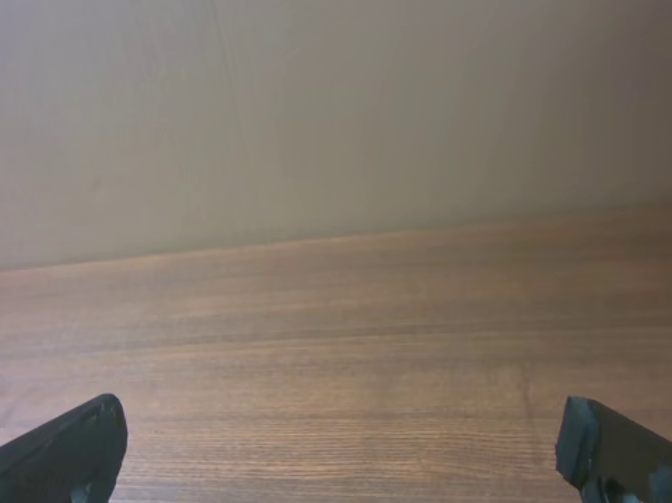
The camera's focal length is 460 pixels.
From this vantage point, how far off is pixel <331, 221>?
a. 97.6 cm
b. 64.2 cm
b
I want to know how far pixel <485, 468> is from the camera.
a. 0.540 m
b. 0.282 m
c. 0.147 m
b
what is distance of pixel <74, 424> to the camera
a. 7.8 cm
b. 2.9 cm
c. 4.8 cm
a
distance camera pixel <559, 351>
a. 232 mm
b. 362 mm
b
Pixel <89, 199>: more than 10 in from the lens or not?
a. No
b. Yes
b
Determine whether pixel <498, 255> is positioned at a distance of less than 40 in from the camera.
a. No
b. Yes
b
